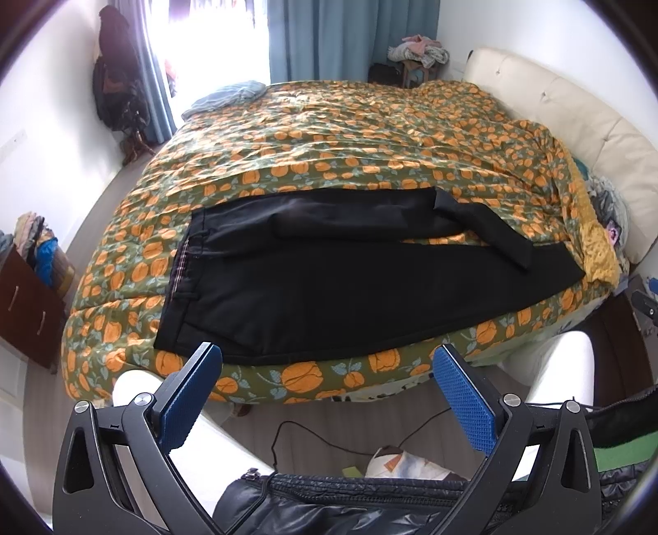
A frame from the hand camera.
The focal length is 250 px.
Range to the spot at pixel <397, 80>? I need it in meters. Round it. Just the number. 1.95
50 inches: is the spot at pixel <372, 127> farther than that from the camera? no
